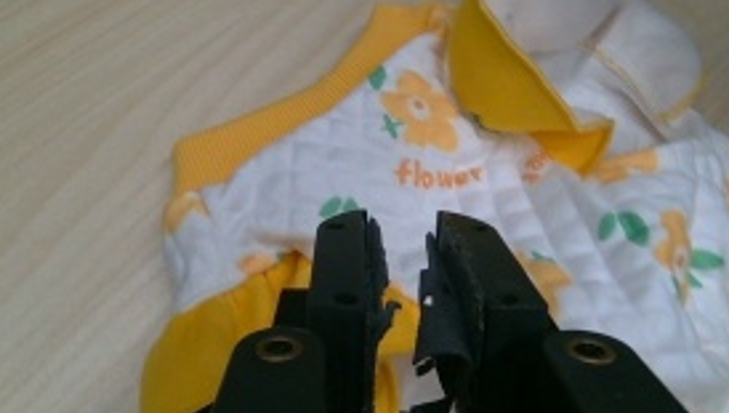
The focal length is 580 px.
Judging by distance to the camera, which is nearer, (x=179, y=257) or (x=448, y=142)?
(x=179, y=257)

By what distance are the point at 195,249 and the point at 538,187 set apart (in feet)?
0.35

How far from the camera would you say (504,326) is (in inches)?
3.04

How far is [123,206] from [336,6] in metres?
0.12

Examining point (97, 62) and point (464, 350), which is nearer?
point (464, 350)

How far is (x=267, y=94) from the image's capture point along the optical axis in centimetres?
21.8

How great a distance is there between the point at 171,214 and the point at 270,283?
0.04 metres

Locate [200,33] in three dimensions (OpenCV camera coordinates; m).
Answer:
(-0.065, -0.068, 0.229)

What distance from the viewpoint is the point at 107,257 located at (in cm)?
18.0

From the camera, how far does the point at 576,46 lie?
198mm

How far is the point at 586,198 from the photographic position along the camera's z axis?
169 mm

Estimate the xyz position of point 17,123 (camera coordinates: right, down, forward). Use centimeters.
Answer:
(-12.1, -2.9, 20.0)

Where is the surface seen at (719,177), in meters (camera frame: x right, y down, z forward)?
(0.113, -0.009, 0.186)

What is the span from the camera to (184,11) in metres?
0.23

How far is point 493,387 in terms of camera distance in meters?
0.08

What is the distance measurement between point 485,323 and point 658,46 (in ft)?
0.54

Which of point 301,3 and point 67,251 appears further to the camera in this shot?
point 301,3

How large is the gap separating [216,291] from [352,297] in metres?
0.09

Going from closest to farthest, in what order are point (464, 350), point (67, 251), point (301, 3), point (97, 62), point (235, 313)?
1. point (464, 350)
2. point (235, 313)
3. point (67, 251)
4. point (97, 62)
5. point (301, 3)

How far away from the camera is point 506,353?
0.08 meters

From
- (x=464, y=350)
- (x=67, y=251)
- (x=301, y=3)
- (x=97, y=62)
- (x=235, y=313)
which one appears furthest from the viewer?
(x=301, y=3)

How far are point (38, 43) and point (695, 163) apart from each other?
0.23 m

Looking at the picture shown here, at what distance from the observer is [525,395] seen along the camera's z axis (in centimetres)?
7.8
